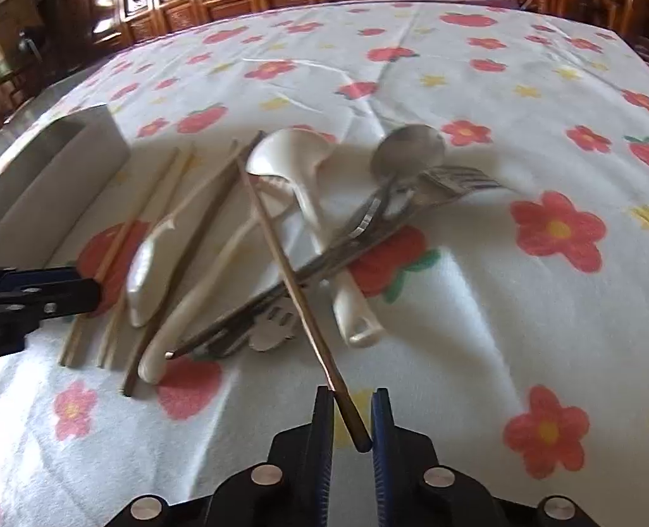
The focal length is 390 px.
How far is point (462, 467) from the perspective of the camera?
0.377 feet

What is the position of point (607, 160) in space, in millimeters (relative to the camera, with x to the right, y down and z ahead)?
(187, -76, 206)

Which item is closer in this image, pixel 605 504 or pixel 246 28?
pixel 605 504

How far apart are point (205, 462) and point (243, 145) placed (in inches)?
8.62

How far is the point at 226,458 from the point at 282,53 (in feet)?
1.420

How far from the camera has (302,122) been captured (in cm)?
28.5

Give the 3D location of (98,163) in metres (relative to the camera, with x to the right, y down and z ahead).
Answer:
(-0.191, -0.089, 0.282)

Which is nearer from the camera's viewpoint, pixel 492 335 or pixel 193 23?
pixel 492 335

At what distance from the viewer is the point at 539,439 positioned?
114 millimetres

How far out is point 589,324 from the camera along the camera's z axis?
0.139m

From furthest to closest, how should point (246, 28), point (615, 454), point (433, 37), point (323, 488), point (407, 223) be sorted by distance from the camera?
point (246, 28), point (433, 37), point (407, 223), point (615, 454), point (323, 488)

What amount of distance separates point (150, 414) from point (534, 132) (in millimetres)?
286

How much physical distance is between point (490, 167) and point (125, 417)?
23.7 cm

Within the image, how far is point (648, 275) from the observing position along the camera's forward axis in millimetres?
146

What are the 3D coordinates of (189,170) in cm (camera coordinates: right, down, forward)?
(-10.0, -7.0, 27.2)

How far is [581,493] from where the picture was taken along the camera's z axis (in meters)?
0.097

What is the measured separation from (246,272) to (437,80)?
0.239 meters

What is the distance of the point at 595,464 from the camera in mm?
102

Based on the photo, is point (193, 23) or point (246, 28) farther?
point (193, 23)

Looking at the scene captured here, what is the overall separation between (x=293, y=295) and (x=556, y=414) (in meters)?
0.116

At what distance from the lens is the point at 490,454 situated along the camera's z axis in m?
0.116

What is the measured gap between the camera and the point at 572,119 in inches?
9.55

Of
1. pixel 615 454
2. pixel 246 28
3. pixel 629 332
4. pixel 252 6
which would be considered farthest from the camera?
pixel 252 6
